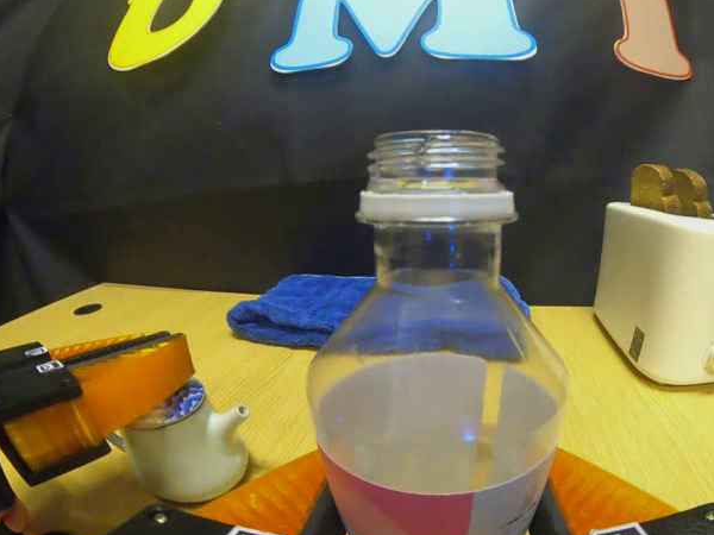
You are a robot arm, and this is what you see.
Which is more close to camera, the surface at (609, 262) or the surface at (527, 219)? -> The surface at (609, 262).
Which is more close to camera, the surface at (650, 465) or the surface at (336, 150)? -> The surface at (650, 465).
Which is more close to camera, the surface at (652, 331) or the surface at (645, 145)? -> The surface at (652, 331).
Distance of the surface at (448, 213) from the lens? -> Approx. 2.9 in.
